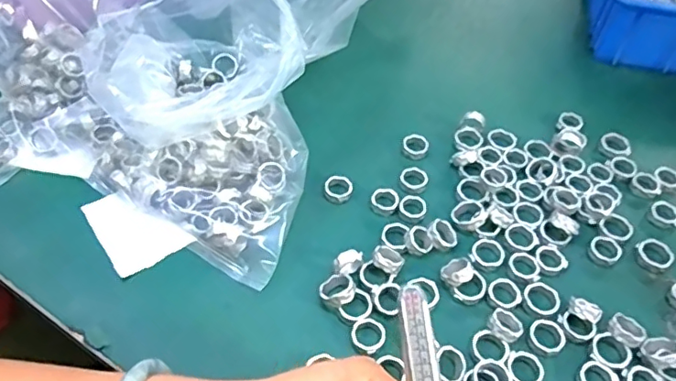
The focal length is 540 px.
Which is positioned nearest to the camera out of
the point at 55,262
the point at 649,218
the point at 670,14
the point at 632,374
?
the point at 632,374

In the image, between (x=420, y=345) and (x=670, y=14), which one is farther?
(x=670, y=14)

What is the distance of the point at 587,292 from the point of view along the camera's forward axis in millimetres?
367

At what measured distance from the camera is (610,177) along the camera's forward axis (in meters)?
0.426

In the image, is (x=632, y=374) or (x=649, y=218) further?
(x=649, y=218)

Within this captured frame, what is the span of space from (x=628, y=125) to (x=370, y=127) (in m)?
0.224

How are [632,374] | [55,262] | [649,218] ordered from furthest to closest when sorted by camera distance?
[649,218]
[55,262]
[632,374]

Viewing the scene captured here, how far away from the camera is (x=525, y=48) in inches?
21.37

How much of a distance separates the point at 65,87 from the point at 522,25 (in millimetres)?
443

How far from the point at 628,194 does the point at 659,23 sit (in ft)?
0.563

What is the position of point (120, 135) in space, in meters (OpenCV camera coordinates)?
(-0.162, -0.041, 0.405)

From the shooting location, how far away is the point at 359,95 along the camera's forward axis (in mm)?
479

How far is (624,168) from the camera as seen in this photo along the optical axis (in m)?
0.433

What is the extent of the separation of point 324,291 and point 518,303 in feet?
0.415

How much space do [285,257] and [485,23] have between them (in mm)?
354

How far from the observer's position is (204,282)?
359 millimetres

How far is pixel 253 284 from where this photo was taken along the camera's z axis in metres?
0.354

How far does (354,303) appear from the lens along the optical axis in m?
0.343

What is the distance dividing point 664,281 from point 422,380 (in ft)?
0.824

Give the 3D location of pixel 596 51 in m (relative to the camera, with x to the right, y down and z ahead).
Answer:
(0.253, -0.136, 0.533)

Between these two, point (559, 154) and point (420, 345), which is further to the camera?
point (559, 154)

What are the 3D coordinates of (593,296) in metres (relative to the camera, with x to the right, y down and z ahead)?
(0.172, 0.071, 0.366)

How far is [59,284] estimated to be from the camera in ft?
1.163
